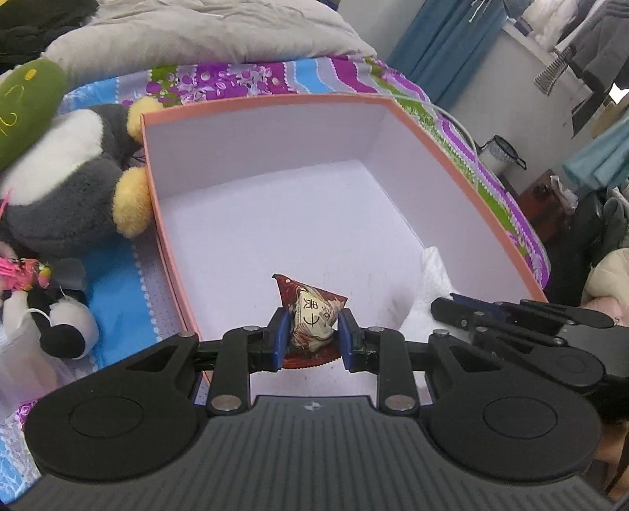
Prompt: How far does the patterned bedsheet near [118, 283] lie from the point of view of this shot?
Response: Around 23.3 centimetres.

Prompt: Which of the small red snack packet near [313, 317] and the orange-rimmed box near [275, 103] is the camera farther from?
Response: The more distant is the orange-rimmed box.

Prompt: What's the straight distance from point [502, 167] over to the patterned bedsheet near [118, 283]?
Response: It comes to 211.4 centimetres.

Prompt: Depth estimate for point [328, 303], please.
Response: The depth is 15.2 centimetres.

